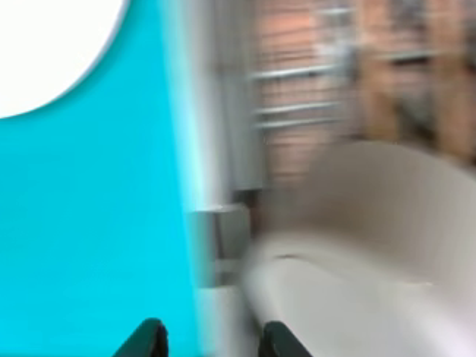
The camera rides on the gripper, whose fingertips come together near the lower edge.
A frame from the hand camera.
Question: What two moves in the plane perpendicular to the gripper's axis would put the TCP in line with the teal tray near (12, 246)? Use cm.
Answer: 13.6 left, then 10.8 down

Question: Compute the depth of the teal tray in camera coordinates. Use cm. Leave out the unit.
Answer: 32.1

